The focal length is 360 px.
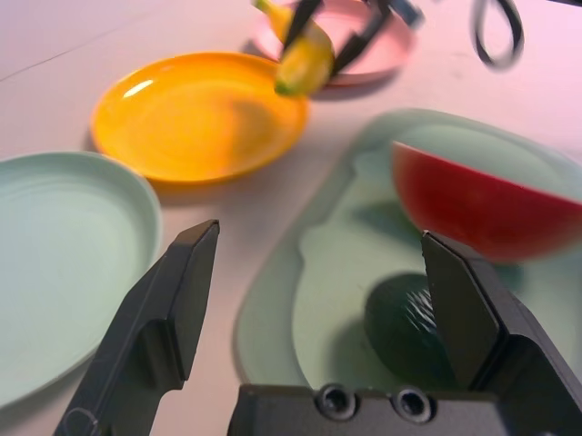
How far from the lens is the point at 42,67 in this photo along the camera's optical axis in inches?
16.44

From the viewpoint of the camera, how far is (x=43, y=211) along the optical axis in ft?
0.905

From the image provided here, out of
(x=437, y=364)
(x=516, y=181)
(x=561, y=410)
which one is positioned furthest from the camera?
(x=516, y=181)

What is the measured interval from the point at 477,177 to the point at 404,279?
0.235ft

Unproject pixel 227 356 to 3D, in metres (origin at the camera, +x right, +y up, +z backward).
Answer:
(-0.036, -0.078, -0.205)

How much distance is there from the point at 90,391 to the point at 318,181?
0.246 meters

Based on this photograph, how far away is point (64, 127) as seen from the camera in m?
0.343

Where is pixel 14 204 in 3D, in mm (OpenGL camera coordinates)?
(-216, 12, -278)

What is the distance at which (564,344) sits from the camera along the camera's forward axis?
0.658ft

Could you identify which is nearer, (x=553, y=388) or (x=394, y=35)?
(x=553, y=388)

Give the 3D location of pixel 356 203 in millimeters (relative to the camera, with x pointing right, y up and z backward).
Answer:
(50, 12, -275)

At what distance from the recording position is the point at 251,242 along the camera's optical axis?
25.5 centimetres

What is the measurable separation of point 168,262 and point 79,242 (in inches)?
8.03

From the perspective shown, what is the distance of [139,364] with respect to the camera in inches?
2.97

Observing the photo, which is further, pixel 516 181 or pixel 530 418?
pixel 516 181

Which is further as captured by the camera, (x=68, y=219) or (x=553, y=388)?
(x=68, y=219)

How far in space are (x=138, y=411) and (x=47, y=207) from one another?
26.2cm

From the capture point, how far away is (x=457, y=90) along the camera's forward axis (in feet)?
1.259

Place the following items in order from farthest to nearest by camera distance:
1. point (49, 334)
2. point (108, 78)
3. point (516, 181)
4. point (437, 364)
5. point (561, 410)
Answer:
1. point (108, 78)
2. point (516, 181)
3. point (49, 334)
4. point (437, 364)
5. point (561, 410)

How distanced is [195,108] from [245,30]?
0.173m

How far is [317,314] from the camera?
0.216 m

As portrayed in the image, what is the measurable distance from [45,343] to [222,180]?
6.15 inches

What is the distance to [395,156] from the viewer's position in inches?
8.73
